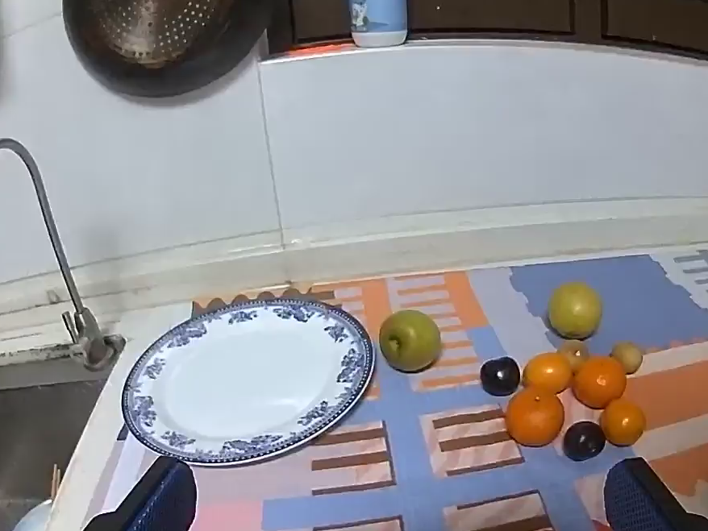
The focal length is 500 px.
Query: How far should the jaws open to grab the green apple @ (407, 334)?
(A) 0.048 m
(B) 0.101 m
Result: A
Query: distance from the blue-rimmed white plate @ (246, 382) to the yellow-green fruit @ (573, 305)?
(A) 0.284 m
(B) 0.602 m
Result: A
